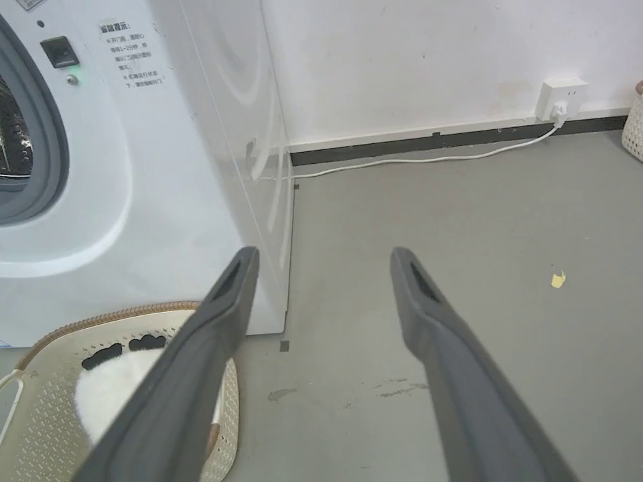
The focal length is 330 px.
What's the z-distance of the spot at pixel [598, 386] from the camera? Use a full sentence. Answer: The range from the camera to the spot at pixel [598, 386] is 47.6 centimetres.
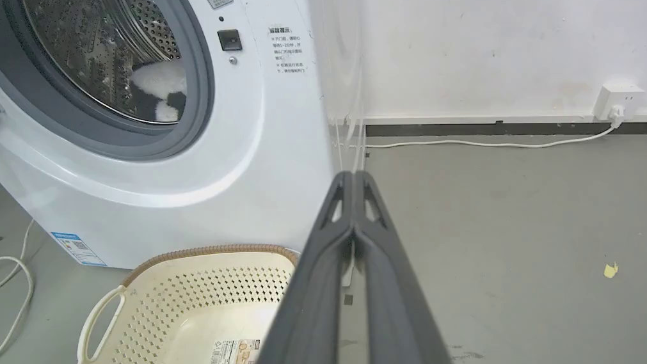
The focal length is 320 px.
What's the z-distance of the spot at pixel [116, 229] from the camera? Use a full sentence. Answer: The range from the camera to the spot at pixel [116, 229] is 59.7 centimetres.
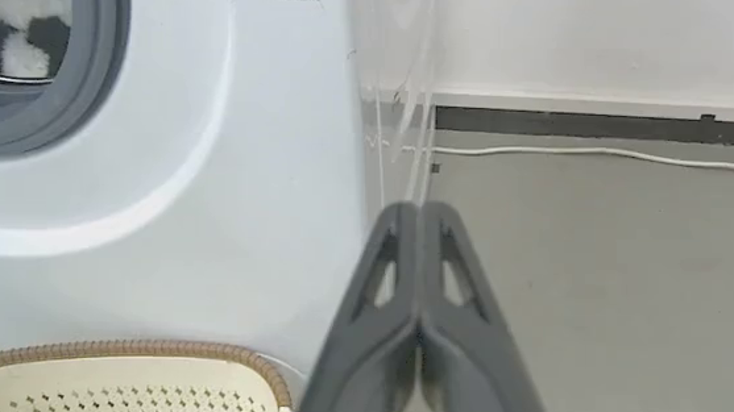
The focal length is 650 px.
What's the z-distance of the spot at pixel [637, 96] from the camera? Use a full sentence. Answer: The range from the camera to the spot at pixel [637, 96] is 89.2 centimetres.
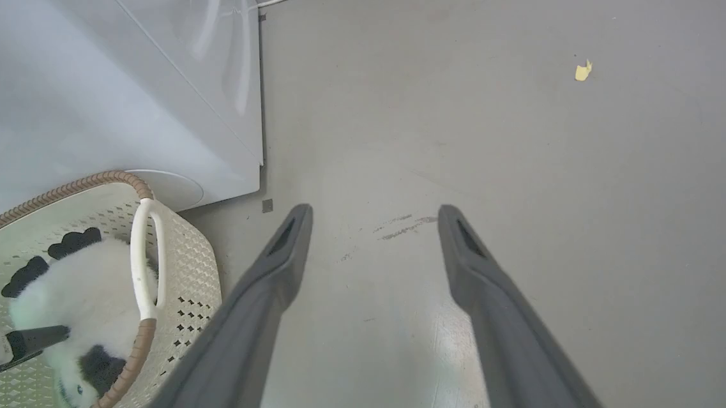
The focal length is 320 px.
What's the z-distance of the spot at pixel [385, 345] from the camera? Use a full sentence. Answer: The range from the camera to the spot at pixel [385, 345] is 35.4 centimetres.
